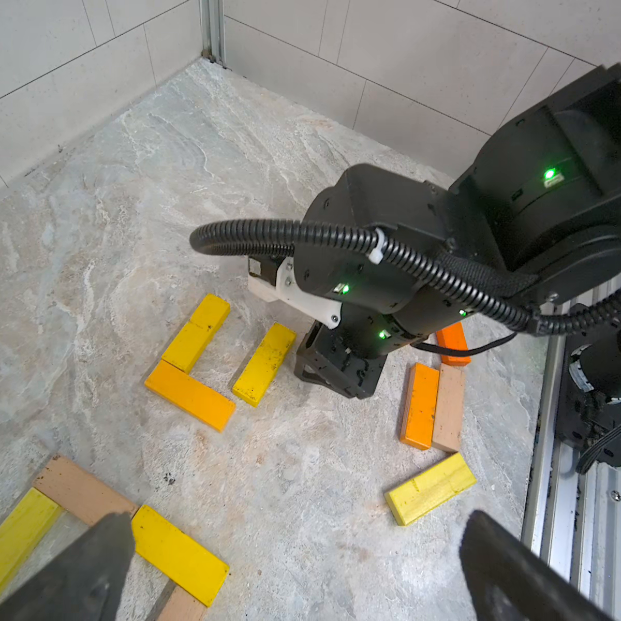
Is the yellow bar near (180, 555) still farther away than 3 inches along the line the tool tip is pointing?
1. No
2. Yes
2
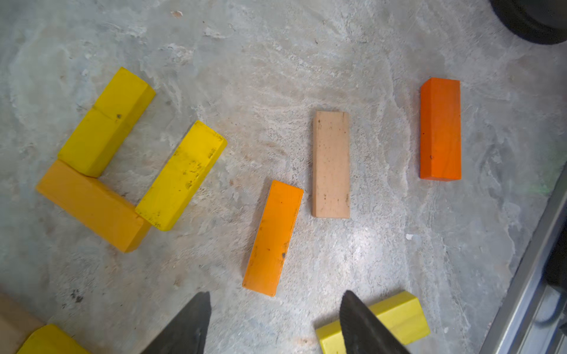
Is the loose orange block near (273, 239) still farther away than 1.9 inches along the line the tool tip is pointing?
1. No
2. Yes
2
